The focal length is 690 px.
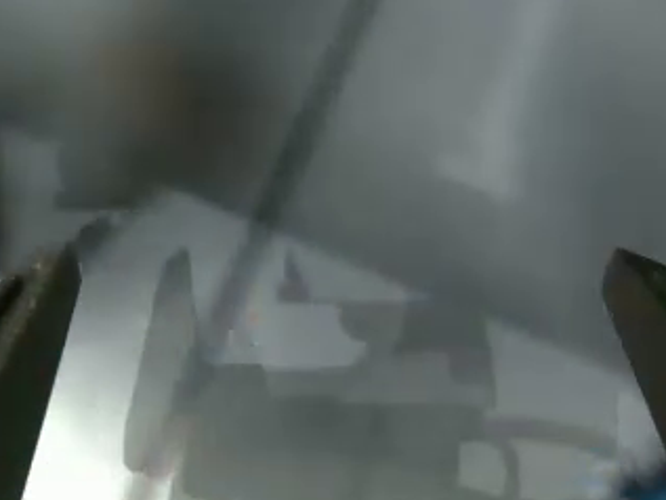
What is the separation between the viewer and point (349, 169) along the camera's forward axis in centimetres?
24.0

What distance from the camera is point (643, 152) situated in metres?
0.263

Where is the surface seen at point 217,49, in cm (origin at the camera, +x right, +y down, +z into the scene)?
(-4.1, -7.1, 24.7)

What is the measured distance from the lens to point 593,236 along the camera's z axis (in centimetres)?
24.8

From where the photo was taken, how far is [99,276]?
0.696 ft

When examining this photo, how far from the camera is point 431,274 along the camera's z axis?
0.232m

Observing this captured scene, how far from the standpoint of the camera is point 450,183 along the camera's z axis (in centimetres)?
24.5

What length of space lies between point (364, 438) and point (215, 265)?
0.071m

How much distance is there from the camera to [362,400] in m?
0.213

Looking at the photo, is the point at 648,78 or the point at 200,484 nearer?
the point at 200,484

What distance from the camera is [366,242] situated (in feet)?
0.760

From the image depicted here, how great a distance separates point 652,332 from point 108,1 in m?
0.213

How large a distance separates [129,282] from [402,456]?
10.0 centimetres

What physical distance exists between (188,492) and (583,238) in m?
0.158

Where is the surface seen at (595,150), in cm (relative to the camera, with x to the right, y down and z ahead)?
(9.6, -3.6, 26.0)

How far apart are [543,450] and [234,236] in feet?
0.391

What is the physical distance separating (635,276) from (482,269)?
4.80 inches

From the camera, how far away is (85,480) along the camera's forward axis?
0.190 metres

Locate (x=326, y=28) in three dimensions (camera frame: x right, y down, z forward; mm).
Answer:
(-3, -81, 257)
